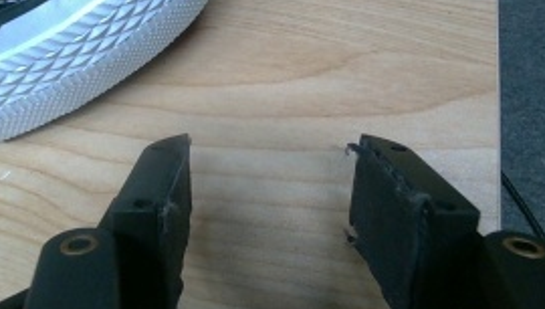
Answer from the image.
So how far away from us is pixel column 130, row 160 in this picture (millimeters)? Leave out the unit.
122

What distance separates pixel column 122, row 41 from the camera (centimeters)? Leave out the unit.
11.3

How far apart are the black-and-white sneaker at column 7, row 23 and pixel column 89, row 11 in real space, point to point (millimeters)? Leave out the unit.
20

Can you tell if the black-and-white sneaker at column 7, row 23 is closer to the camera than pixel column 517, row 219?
Yes

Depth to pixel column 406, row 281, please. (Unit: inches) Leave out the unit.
2.9

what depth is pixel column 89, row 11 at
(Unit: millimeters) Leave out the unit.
105

